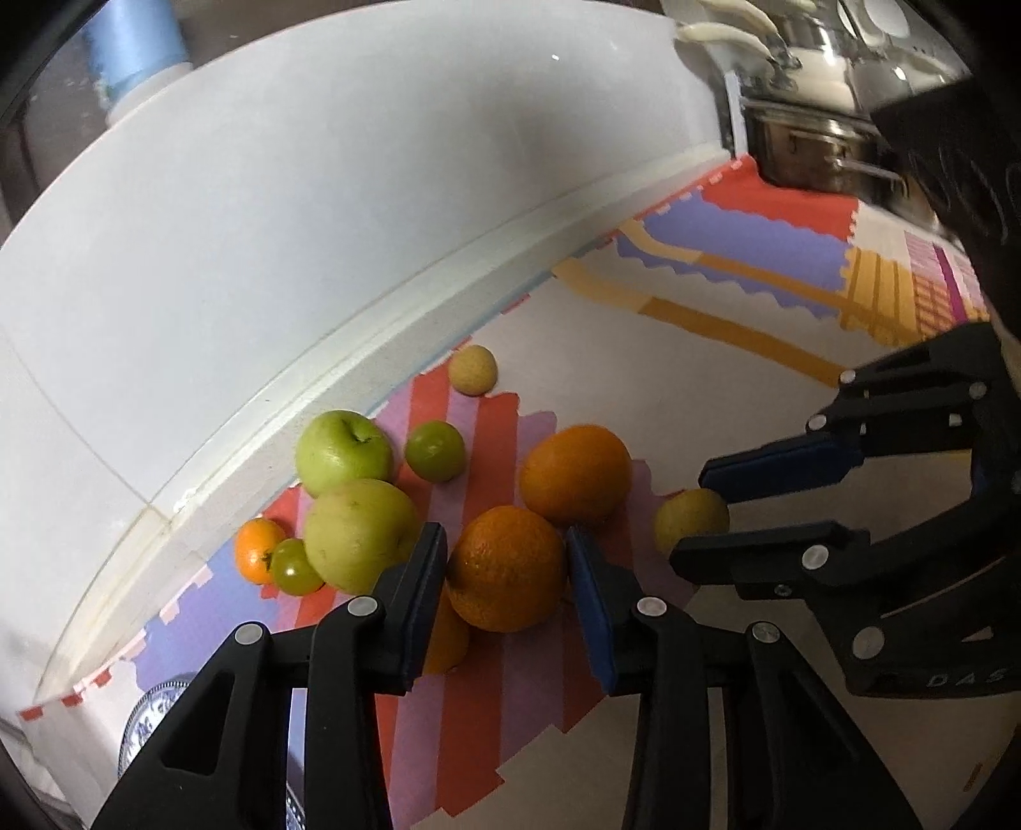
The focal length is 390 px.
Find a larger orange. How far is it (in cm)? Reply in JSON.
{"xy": [505, 569], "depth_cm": 10.8}
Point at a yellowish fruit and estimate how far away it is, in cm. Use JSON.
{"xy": [693, 511], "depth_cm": 11.8}
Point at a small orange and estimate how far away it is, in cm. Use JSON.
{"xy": [260, 534], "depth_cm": 16.8}
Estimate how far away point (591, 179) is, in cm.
27.7
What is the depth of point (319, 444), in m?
0.167
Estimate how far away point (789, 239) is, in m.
0.257
